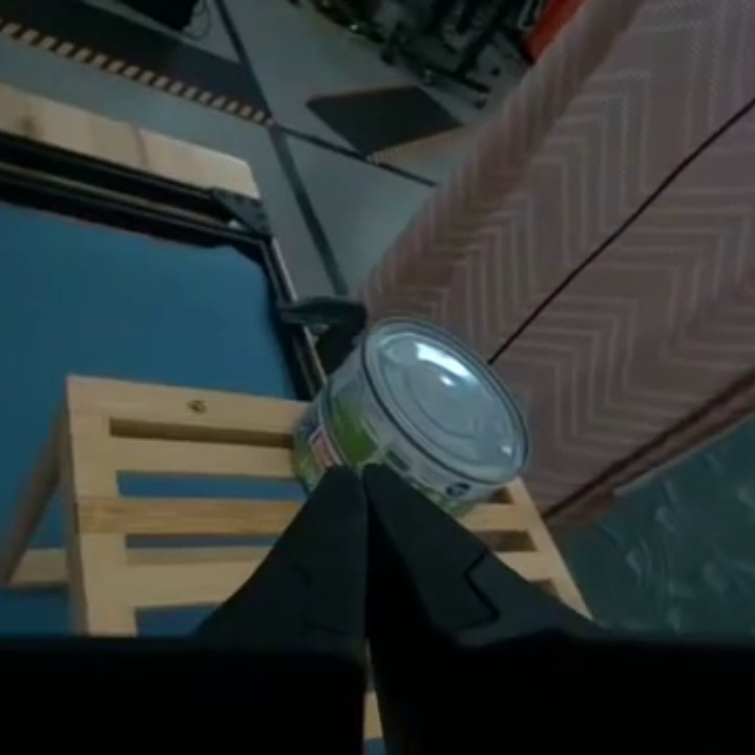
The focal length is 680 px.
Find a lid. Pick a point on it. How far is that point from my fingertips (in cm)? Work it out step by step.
Where the fingertips would meet: pixel (354, 498), depth ≈ 10.9 cm
Lid: pixel (447, 401), depth ≈ 28.0 cm
Forward = object depth - fingertip depth = 28.0 - 10.9 = 17.1 cm
Right of the fingertips ≈ 5.5 cm
Down from the fingertips ≈ -1.1 cm
Straight-line distance = √(forward² + right² + down²) = √(17.1² + 5.5² + (-1.1)²) = 18.0 cm
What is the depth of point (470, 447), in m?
0.269
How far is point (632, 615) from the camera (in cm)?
165.0
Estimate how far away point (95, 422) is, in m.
0.266
